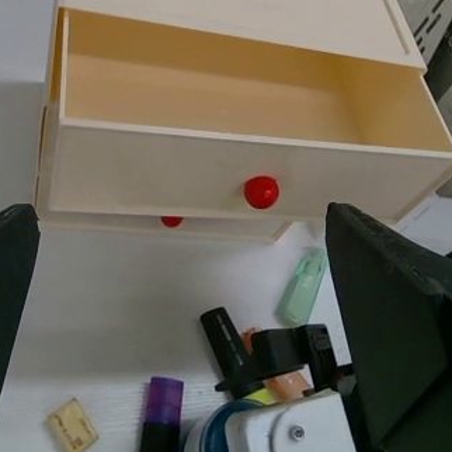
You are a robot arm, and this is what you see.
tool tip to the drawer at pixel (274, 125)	238 mm
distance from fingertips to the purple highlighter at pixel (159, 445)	299 mm
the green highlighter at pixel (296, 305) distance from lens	485 mm
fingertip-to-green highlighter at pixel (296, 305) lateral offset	right: 93 mm
